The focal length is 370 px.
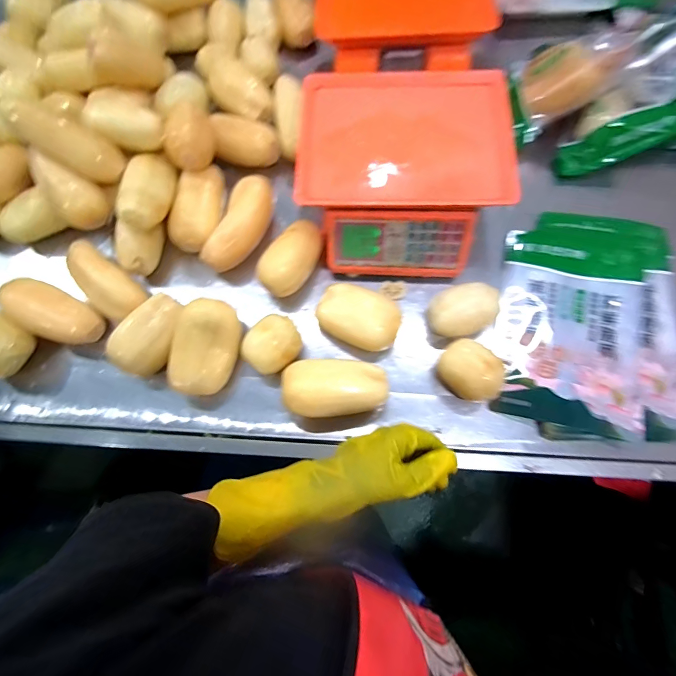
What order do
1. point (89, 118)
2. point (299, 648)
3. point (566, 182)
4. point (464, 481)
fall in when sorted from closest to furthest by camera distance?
1. point (299, 648)
2. point (89, 118)
3. point (566, 182)
4. point (464, 481)

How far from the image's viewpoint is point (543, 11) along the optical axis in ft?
2.252

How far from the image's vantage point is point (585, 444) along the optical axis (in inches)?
19.55

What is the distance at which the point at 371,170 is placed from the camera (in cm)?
53.8

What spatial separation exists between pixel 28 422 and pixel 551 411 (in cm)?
75.6

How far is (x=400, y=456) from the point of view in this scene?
14.27 inches

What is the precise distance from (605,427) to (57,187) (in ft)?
2.789

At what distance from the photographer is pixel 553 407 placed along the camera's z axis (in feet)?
1.686

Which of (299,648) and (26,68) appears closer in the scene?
(299,648)

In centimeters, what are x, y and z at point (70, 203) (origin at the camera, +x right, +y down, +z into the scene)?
(-41.2, -20.7, 57.4)

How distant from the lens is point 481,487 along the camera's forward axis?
1.168 metres

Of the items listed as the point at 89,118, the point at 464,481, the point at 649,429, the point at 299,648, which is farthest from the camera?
the point at 464,481

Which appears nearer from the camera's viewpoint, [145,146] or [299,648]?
[299,648]

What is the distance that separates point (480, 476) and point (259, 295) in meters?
0.959

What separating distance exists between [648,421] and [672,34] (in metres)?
0.522

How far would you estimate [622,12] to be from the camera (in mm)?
649

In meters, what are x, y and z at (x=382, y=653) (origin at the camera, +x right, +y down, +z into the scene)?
(0.024, 0.172, 0.203)

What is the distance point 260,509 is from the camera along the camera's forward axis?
33.3 cm

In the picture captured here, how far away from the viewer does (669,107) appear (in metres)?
0.559

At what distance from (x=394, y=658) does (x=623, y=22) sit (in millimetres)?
970

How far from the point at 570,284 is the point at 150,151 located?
68.6 cm

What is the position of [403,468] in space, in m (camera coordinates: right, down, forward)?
(0.062, 0.123, 0.353)

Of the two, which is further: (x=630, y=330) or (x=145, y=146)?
(x=145, y=146)
